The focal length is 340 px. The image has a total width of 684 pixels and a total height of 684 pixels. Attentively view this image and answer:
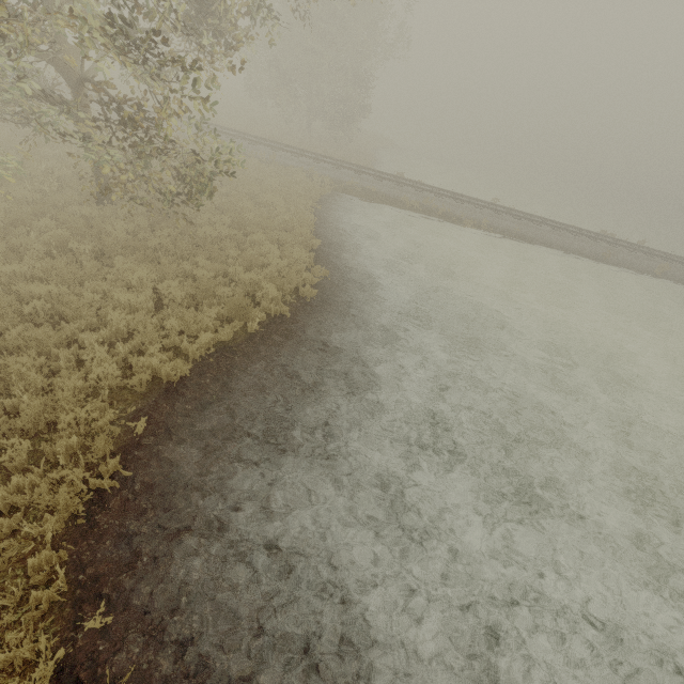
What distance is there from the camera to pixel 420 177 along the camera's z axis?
104 ft

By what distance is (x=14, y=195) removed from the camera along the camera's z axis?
10.1 metres

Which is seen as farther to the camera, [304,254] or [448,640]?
[304,254]

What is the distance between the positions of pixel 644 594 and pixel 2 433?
1086 cm

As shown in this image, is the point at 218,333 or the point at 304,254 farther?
the point at 304,254

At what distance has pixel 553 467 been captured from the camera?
25.7ft

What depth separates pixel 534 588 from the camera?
5.65 metres

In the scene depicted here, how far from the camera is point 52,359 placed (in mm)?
6504

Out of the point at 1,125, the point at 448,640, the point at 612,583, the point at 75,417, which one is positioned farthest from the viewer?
the point at 1,125

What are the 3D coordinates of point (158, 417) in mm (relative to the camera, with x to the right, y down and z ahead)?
(-3331, 1369, 6215)

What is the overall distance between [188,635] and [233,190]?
51.5ft

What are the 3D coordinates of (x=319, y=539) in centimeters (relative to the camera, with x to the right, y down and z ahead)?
(-36, 309, 536)

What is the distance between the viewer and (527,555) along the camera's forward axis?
6051 mm

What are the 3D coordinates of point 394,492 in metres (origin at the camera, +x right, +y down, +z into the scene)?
(0.98, 2.78, 6.32)

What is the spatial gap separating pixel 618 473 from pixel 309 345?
8.11 metres

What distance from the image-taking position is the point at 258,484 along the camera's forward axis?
5766 millimetres

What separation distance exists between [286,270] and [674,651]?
1120cm

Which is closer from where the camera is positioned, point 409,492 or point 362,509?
point 362,509

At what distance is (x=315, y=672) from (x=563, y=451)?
719cm

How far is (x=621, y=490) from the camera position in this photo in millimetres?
7844

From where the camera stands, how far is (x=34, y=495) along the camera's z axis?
14.9 feet

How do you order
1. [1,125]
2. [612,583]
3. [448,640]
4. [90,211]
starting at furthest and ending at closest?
[1,125] → [90,211] → [612,583] → [448,640]

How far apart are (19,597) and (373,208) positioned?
20110mm
